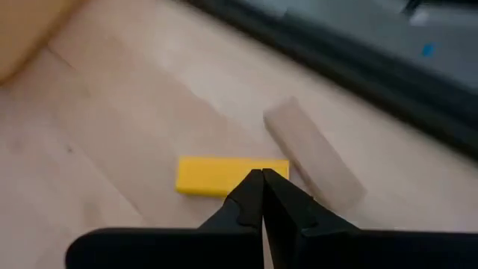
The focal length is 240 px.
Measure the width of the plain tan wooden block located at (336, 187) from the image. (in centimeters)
2.5 centimeters

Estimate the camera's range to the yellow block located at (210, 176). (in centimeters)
16.1 centimeters

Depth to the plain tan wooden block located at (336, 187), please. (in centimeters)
14.3 centimeters

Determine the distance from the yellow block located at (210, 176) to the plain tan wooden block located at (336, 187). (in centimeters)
7.9 centimeters

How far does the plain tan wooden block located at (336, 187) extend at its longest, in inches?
3.0 inches

